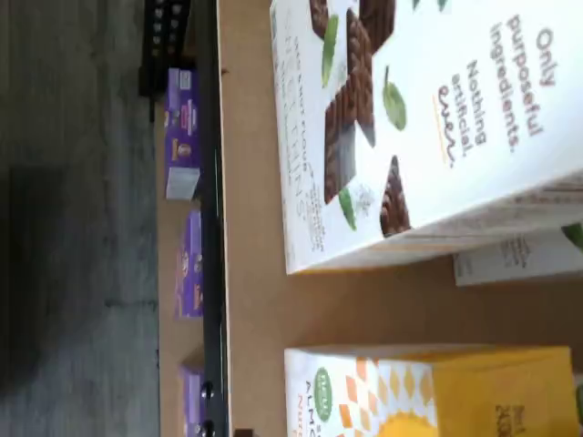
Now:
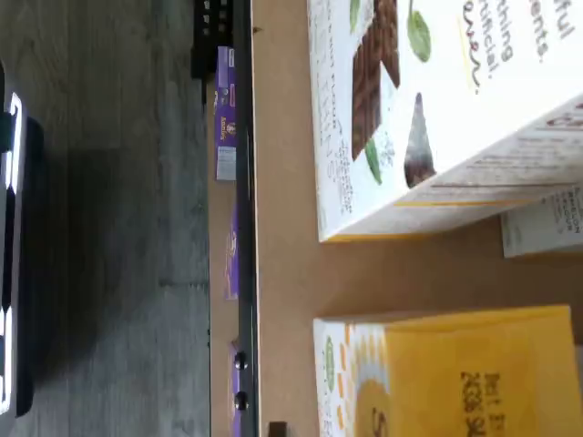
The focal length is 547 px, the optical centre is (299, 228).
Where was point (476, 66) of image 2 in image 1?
[451, 143]
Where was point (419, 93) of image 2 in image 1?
[395, 156]
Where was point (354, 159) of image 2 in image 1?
[327, 203]
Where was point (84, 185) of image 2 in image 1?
[25, 203]
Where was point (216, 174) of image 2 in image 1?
[166, 193]
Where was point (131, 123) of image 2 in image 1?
[76, 140]
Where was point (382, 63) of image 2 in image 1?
[356, 122]
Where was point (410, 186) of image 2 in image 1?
[385, 235]
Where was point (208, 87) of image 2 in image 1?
[156, 106]
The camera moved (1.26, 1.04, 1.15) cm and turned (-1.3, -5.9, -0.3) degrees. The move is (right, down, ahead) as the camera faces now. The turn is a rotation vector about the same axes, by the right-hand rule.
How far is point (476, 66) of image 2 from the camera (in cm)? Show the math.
Same point in image 1: (451, 143)
Lens distortion: small
Corrected for the turn = (451, 143) rotated by (1.3, 5.9, 0.3) degrees = (515, 128)
Disparity in y = 128 - 66 = 62 px
Pixels from centre = 128 - 228 = -100 px
Depth = (focal length · move down - pixels from centre · move ahead) / disparity = (547 · 1.04 - (-100) · 1.15) / 62 = (568.88 - (-115)) / 62 = 683.88 / 62 = 11.0 cm
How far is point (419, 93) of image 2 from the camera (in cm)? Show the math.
Same point in image 1: (395, 156)
Lens distortion: small
Corrected for the turn = (395, 156) rotated by (1.3, 5.9, 0.3) degrees = (455, 142)
Disparity in y = 142 - 93 = 49 px
Pixels from centre = 142 - 228 = -86 px
Depth = (focal length · move down - pixels from centre · move ahead) / disparity = (547 · 1.04 - (-86) · 1.15) / 49 = (568.88 - (-98.9)) / 49 = 667.78 / 49 = 13.6 cm
